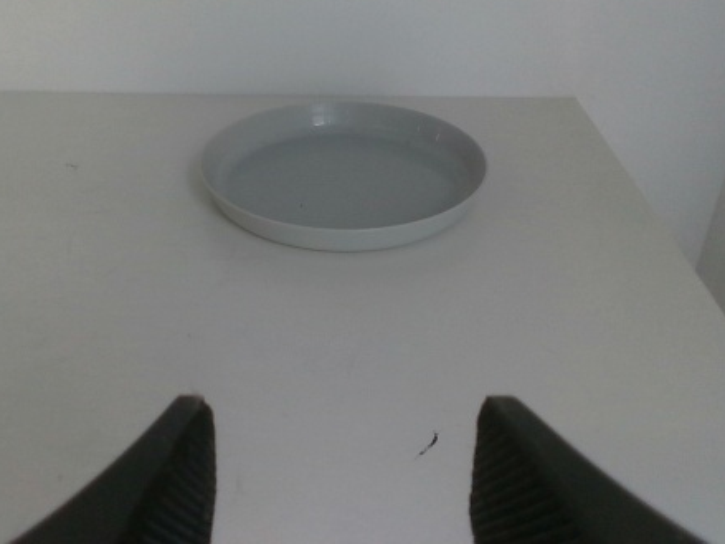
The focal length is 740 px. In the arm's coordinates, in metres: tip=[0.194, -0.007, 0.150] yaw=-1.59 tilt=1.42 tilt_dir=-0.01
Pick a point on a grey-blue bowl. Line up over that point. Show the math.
Grey-blue bowl: pixel (342, 172)
Going straight down, the gripper lands: below the image
Gap right in the image ≈ 0.011 m
Gap up in the image ≈ 0.387 m
Image right, in the arm's axes = (cos(yaw), sin(yaw)) = (cos(-1.59), sin(-1.59)) = (-0.019, -1.000)
Image up, in the arm's axes = (-sin(yaw), cos(yaw)) = (1.000, -0.019)
Move = gap right * image right + gap up * image up = 0.011 * (-0.019, -1.000) + 0.387 * (1.000, -0.019) = (0.387, -0.018) m
New position = tip + move = (0.194, -0.007) + (0.387, -0.018) = (0.581, -0.025) m
Distance to move = sqrt(0.387^2 + (-0.018)^2) = 0.387 m
Lined up already (within 0.02 m)? 0.387 >= 0.02, so no
